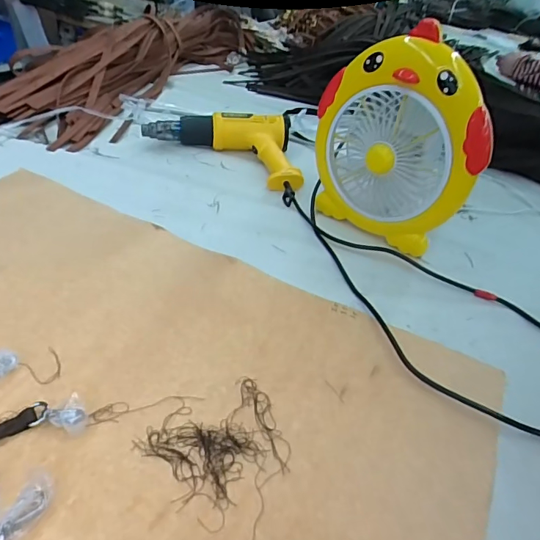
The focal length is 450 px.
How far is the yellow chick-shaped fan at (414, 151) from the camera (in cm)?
62.7
